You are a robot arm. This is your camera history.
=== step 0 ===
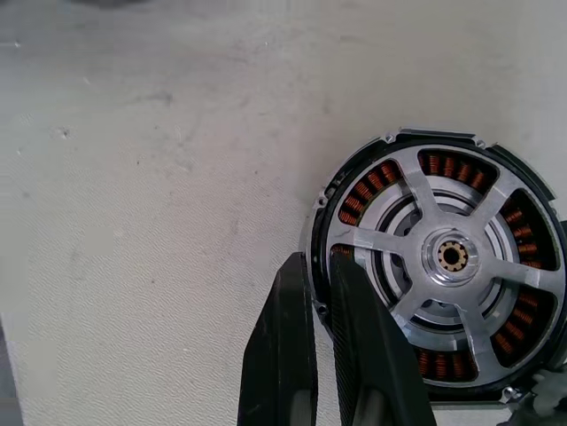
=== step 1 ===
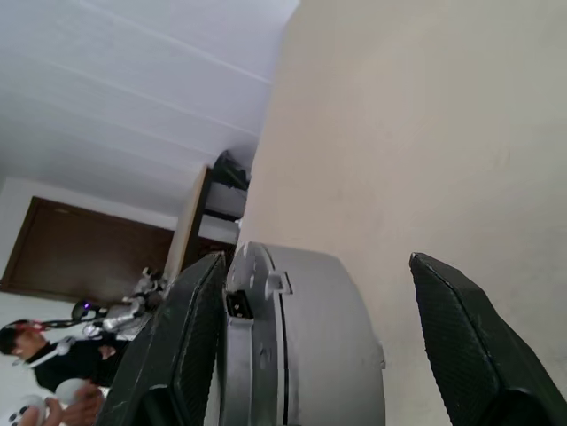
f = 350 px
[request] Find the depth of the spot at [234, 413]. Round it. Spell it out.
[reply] nine centimetres
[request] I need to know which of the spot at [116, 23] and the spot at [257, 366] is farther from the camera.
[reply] the spot at [116, 23]
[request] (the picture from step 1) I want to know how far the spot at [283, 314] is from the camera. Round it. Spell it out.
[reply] eight centimetres
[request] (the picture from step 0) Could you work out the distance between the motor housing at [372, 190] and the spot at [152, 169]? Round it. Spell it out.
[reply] ten centimetres
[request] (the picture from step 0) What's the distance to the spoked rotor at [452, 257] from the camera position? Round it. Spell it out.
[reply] ten centimetres
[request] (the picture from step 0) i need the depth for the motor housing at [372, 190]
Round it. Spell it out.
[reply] eleven centimetres
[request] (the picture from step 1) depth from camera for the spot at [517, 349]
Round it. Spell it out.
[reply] seven centimetres
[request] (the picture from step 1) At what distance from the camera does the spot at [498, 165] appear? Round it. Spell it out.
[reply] eighteen centimetres
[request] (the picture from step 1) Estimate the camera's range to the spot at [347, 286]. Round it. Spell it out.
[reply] nine centimetres
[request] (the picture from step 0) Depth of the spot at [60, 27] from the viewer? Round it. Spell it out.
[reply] seventeen centimetres
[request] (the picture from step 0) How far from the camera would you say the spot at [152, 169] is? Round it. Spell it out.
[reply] sixteen centimetres
